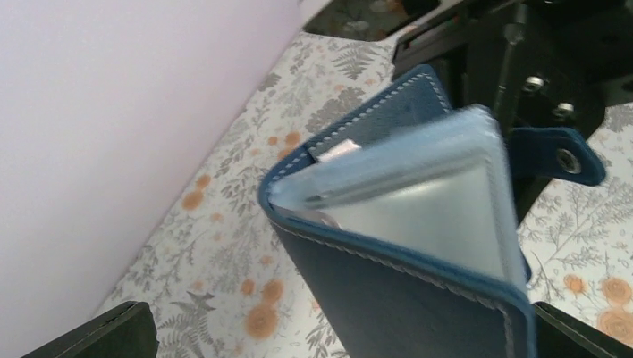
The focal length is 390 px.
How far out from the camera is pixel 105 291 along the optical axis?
1.971 feet

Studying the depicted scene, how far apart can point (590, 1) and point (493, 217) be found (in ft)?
0.301

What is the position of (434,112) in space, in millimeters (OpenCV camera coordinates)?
(44, -25, 143)

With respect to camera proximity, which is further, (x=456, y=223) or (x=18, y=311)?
(x=18, y=311)

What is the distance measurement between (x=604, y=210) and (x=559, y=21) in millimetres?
420

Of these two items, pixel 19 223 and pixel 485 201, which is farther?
pixel 19 223

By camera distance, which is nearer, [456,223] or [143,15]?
[456,223]

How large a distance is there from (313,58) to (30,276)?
2.009ft

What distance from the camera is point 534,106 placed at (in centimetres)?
14.7

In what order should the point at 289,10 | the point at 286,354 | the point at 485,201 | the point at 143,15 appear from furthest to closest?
the point at 289,10
the point at 143,15
the point at 286,354
the point at 485,201

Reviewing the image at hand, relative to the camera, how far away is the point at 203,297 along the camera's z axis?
0.548m

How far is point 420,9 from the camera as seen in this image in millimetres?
150

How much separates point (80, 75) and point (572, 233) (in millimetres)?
647

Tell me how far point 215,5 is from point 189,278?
18.09 inches

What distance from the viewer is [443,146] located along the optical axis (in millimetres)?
100

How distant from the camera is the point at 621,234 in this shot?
1.415ft

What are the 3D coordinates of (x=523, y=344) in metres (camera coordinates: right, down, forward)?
(0.041, 0.033, 0.074)

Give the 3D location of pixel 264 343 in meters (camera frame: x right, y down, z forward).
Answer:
(-0.065, 0.206, 0.482)

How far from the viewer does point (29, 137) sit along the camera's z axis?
472 millimetres

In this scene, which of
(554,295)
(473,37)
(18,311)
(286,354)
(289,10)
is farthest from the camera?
(289,10)

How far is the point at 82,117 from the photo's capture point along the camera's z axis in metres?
0.522

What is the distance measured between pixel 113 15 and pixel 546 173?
1.884ft

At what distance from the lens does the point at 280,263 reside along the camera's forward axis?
0.545 m
